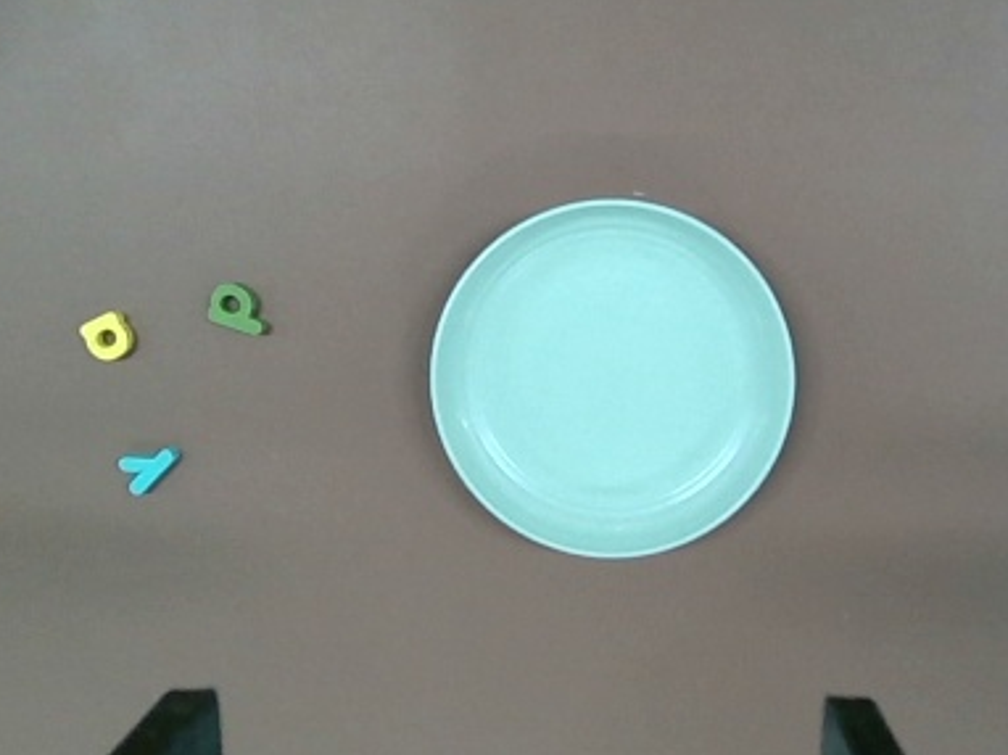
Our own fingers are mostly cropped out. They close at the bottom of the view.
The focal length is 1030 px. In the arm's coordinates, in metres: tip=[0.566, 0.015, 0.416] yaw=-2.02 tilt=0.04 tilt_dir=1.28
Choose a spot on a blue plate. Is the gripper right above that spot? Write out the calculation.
Blue plate: at (610, 344)
Where the gripper would land: (598, 363)
Offset right in the image ≈ 0.007 m
Offset up in the image ≈ 0.010 m
Image right, in the arm's axes = (cos(yaw), sin(yaw)) = (cos(-2.02), sin(-2.02)) = (-0.434, -0.901)
Image up, in the arm's axes = (-sin(yaw), cos(yaw)) = (0.901, -0.434)
Move = offset right · image right + offset up · image up = 0.007 · (-0.434, -0.901) + 0.010 · (0.901, -0.434) = (0.006, -0.011) m
Goal = tip + move = (0.566, 0.015) + (0.006, -0.011) = (0.572, 0.004) m
Distance to move = √(0.006² + (-0.011)²) = 0.013 m
Lined up (within 0.02 m)? 0.013 < 0.02, so yes
